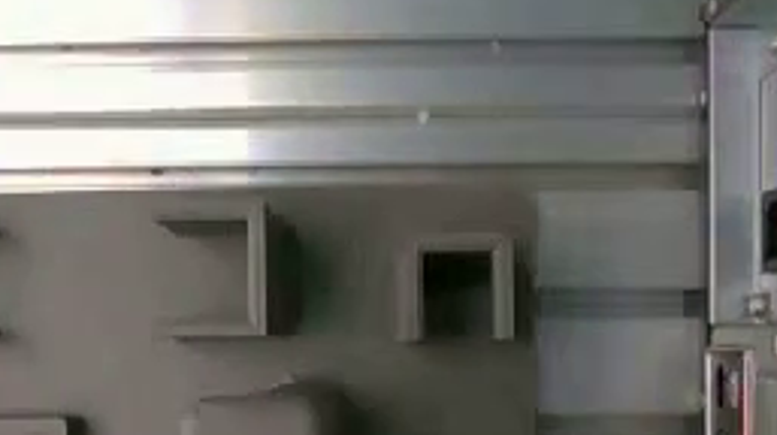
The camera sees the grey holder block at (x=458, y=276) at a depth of 14 inches.
